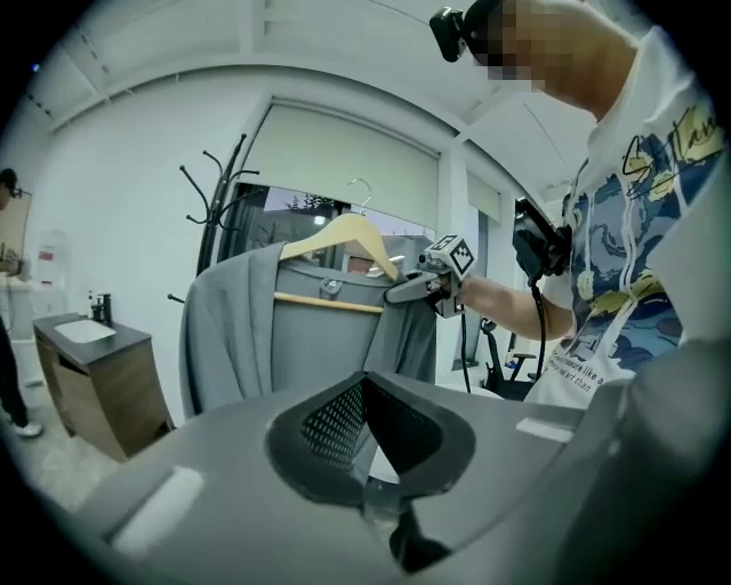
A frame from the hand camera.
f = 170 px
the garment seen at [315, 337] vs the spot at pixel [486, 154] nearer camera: garment seen at [315, 337]
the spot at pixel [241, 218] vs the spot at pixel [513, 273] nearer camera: spot at pixel [241, 218]
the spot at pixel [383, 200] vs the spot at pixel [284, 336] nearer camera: spot at pixel [284, 336]
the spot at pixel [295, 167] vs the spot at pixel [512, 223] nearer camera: spot at pixel [295, 167]
